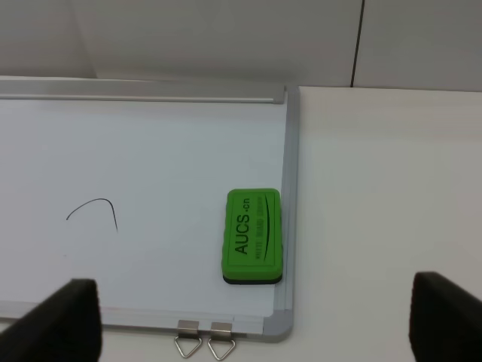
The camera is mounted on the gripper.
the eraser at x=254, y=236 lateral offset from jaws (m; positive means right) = 0.02
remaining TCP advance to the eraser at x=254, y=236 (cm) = 31
